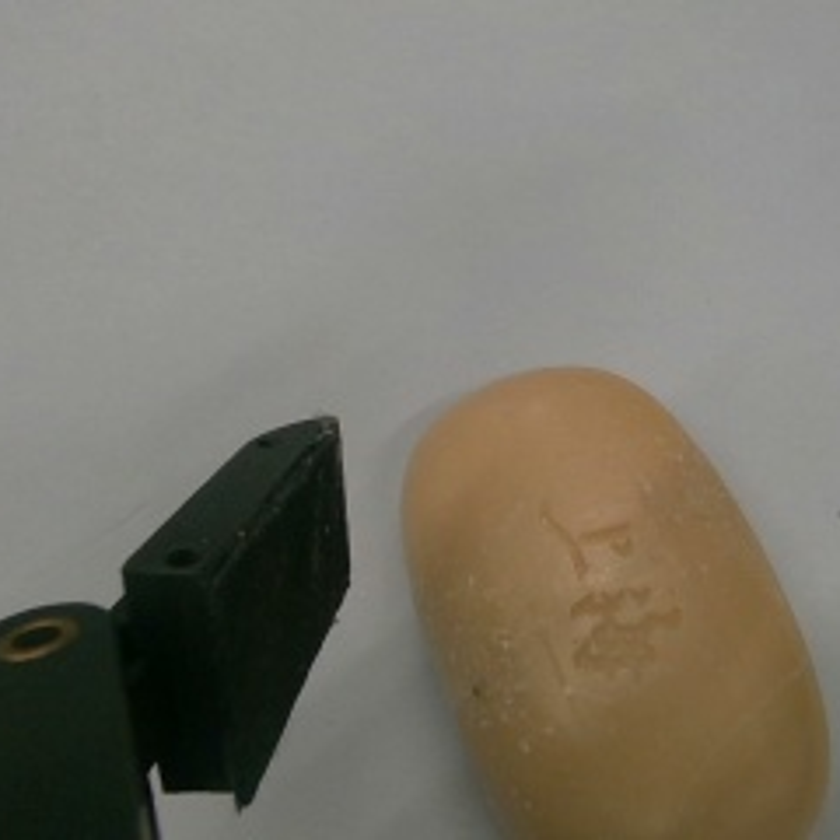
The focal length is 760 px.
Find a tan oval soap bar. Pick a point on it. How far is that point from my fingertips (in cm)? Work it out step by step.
Where the fingertips would meet: pixel (593, 471), depth ≈ 11.4 cm
Tan oval soap bar: pixel (614, 631), depth ≈ 11.4 cm
Forward = object depth - fingertip depth = 11.4 - 11.4 = 0.0 cm
Right of the fingertips ≈ 0.3 cm
Down from the fingertips ≈ 2.4 cm
Straight-line distance = √(forward² + right² + down²) = √(0.0² + 0.3² + 2.4²) = 2.4 cm
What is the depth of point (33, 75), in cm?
21.5
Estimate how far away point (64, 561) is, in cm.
14.8
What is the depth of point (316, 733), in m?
0.133
